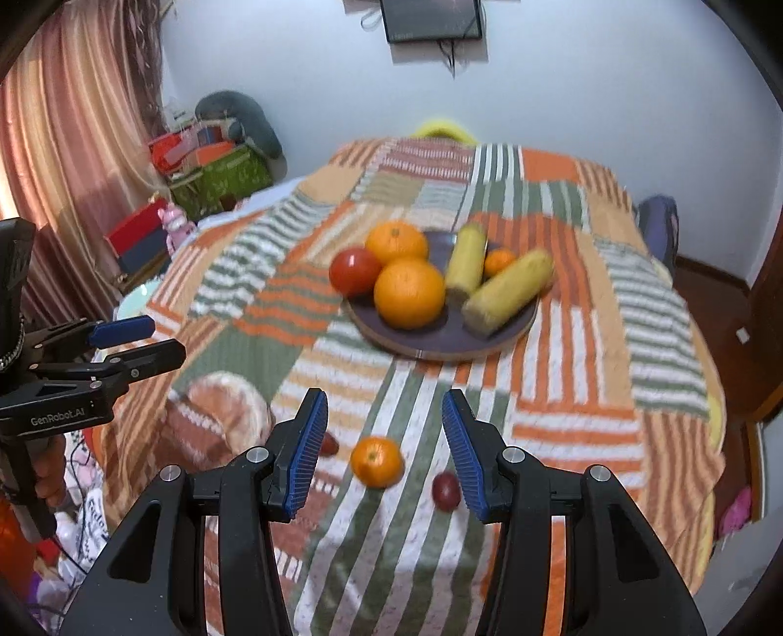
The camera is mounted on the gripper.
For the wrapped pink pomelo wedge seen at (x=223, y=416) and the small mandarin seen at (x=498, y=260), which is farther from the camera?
small mandarin
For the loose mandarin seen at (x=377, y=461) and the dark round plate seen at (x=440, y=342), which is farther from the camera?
dark round plate
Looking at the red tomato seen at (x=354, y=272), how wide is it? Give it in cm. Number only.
4.8
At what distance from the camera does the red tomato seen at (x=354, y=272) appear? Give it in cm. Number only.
27.0
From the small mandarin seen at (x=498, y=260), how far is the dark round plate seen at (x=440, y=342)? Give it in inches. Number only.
4.3
